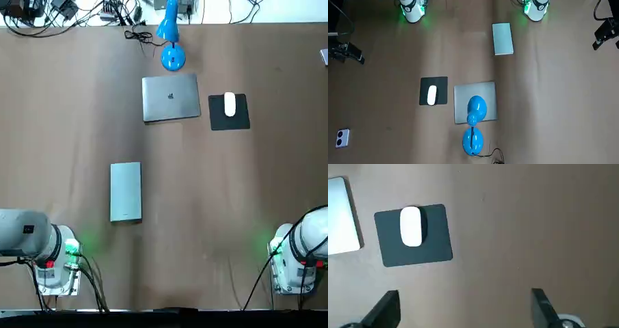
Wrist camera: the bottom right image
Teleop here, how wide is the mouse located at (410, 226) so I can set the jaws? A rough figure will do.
60 mm
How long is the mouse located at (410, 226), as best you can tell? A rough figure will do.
113 mm
